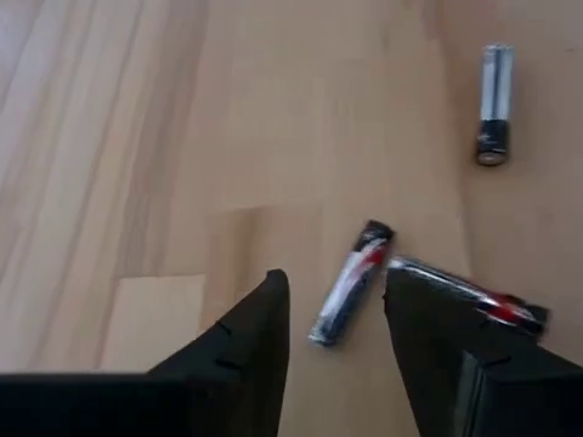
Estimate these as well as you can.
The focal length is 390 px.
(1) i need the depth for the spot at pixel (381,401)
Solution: Its depth is about 11 cm.
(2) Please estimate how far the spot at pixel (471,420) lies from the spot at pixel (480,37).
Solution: Best guess: 14 cm.
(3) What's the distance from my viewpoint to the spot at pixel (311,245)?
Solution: Around 14 cm.
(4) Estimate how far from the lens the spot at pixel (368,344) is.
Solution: That's 12 cm.
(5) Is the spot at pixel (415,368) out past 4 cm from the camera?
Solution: yes
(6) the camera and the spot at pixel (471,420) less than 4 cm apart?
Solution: no
